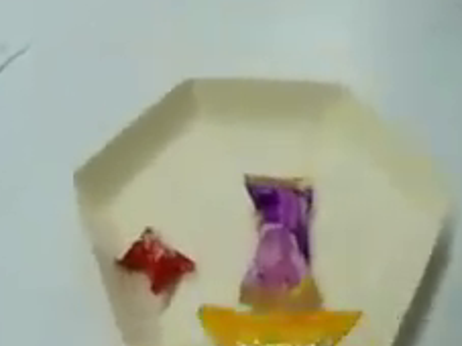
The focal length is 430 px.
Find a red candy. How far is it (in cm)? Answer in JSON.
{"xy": [151, 257], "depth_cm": 22.0}
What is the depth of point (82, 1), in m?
0.46
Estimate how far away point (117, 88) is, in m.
0.34
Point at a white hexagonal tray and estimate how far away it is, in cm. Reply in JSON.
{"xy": [169, 176], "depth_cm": 27.5}
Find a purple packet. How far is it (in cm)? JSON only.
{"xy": [279, 277], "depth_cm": 21.4}
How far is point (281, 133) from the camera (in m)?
0.30
